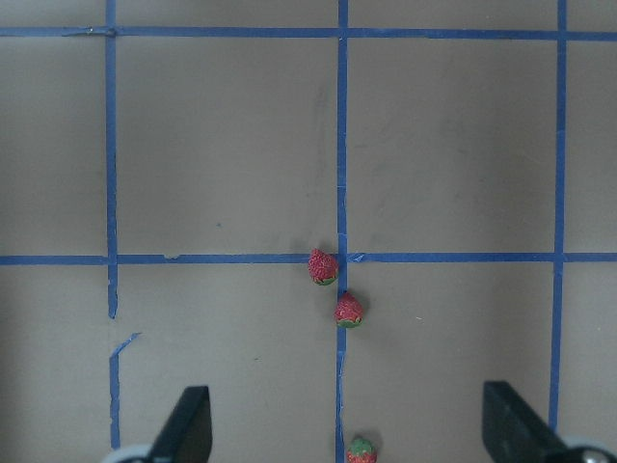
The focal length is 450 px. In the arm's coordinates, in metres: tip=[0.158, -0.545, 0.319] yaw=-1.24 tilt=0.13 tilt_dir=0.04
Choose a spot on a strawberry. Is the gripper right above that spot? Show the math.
Strawberry: pixel (322, 264)
Going straight down, the gripper lands at: (314, 292)
Gap right in the image: about 0.007 m
Gap up in the image: about 0.030 m
Image right, in the arm's axes = (cos(yaw), sin(yaw)) = (cos(-1.24), sin(-1.24)) = (0.325, -0.946)
Image up, in the arm's axes = (-sin(yaw), cos(yaw)) = (0.946, 0.325)
Move = gap right * image right + gap up * image up = 0.007 * (0.325, -0.946) + 0.030 * (0.946, 0.325) = (0.031, 0.003) m
New position = tip + move = (0.158, -0.545) + (0.031, 0.003) = (0.189, -0.542) m
Length of the move = sqrt(0.031^2 + 0.003^2) = 0.031 m
Lined up (within 0.02 m)? 0.031 >= 0.02, so no
